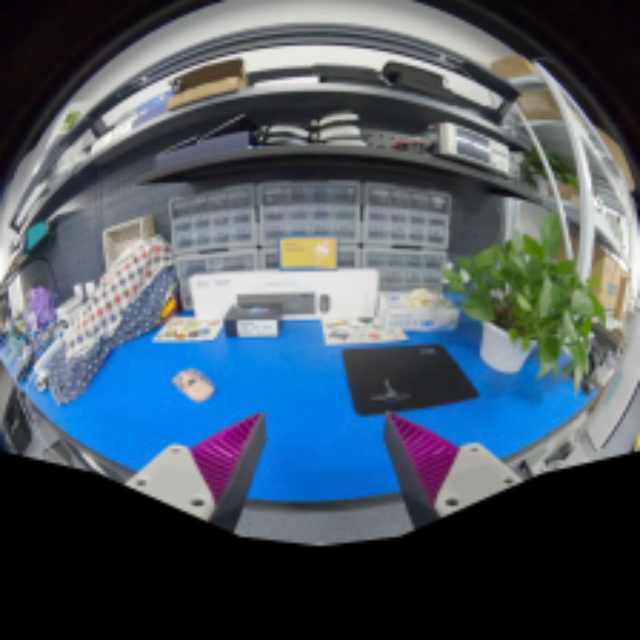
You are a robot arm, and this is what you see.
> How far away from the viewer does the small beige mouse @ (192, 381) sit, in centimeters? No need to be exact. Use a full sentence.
In this image, the depth of the small beige mouse @ (192, 381) is roughly 44cm.
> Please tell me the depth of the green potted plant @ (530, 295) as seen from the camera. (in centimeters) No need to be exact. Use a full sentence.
The camera sees the green potted plant @ (530, 295) at a depth of 35cm.
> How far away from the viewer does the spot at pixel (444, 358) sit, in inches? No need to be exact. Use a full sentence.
The camera sees the spot at pixel (444, 358) at a depth of 21in.
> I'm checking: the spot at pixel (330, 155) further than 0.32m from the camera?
Yes.
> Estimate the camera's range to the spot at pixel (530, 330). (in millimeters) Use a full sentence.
The camera is separated from the spot at pixel (530, 330) by 372mm.
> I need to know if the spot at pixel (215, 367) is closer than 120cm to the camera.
Yes.
